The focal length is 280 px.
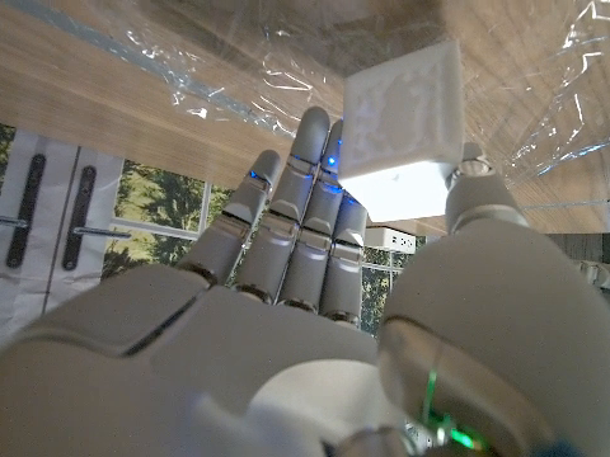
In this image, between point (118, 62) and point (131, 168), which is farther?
point (131, 168)

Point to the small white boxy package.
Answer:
[400, 117]

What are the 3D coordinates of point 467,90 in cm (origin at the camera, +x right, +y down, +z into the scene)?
(10.4, -8.1, 17.2)

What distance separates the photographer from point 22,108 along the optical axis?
31.3 centimetres

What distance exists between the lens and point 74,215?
1.291ft

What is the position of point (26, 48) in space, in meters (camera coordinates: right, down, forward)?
(-0.182, -0.109, 0.215)

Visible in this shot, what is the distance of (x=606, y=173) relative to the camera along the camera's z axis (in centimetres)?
23.9

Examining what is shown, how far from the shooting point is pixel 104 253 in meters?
0.407

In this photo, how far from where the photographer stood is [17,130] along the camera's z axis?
373 mm

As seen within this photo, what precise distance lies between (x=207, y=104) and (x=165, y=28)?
2.93 inches

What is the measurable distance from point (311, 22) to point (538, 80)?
0.437ft

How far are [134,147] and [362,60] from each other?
319 millimetres

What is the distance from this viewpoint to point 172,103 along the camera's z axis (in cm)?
25.5

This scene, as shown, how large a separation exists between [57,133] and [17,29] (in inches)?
7.91

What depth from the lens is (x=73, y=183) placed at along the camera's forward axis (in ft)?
1.297

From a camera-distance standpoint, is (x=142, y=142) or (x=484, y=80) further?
(x=142, y=142)

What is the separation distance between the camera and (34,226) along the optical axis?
1.222 ft

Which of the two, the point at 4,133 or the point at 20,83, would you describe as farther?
the point at 4,133
